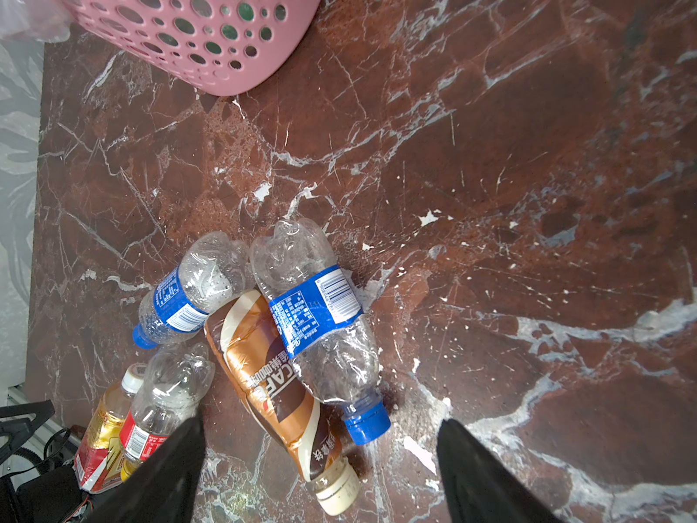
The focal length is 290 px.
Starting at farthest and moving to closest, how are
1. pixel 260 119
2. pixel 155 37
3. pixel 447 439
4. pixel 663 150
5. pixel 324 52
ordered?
pixel 260 119
pixel 324 52
pixel 155 37
pixel 663 150
pixel 447 439

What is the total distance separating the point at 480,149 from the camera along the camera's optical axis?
0.689ft

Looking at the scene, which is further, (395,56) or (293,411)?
(395,56)

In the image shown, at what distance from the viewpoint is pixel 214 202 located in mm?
305

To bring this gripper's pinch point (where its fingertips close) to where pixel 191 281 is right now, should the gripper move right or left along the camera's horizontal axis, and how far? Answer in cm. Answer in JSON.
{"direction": "left", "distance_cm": 12.1}

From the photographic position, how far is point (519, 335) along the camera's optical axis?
19.8 cm

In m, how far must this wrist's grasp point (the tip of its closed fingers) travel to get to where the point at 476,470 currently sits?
0.05

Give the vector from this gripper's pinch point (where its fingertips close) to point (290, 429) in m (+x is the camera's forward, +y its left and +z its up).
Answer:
(0.115, 0.031, -0.062)

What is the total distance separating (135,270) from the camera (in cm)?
35.8

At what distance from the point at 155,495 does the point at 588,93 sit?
0.26m

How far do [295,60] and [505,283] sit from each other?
249 millimetres

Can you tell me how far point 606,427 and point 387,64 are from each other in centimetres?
26.4

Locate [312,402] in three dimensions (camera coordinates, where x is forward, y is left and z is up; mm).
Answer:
(219, 28, -100)

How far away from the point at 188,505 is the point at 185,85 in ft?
1.28

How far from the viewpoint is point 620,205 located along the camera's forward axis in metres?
0.18

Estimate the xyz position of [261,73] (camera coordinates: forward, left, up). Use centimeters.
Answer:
(26.5, 8.1, 16.2)

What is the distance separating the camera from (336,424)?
0.24 meters

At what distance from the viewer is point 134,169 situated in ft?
1.20

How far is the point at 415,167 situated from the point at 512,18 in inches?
4.02

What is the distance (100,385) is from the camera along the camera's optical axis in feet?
1.26

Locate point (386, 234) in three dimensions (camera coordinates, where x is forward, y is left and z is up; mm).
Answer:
(232, -27, 19)

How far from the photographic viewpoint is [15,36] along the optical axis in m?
0.17

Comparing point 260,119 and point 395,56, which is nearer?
point 395,56

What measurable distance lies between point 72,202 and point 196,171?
300 mm

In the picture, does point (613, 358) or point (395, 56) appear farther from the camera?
point (395, 56)

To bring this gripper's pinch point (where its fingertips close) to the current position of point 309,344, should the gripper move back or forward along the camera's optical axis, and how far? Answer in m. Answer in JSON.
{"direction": "forward", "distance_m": 0.117}

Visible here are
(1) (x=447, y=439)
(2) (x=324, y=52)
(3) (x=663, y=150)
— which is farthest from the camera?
(2) (x=324, y=52)
